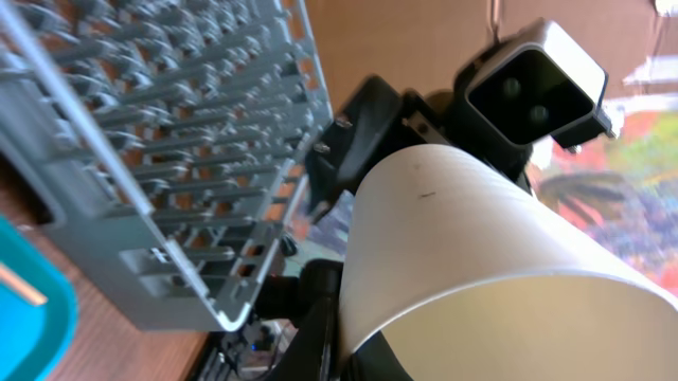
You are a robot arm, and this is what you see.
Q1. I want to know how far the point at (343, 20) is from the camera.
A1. 776 millimetres

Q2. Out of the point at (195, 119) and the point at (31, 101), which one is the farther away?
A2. the point at (195, 119)

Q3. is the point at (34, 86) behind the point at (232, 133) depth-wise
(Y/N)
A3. N

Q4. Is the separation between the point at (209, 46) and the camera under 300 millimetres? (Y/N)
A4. N

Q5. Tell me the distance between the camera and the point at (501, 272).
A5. 65 millimetres

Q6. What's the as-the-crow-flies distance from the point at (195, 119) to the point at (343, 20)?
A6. 517 millimetres

